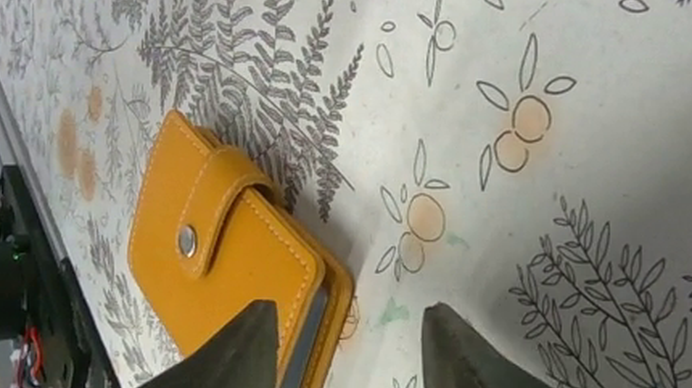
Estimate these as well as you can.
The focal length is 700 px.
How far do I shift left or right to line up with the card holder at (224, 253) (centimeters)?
Left by 4 centimeters
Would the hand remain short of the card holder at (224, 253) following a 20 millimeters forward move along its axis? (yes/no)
Yes
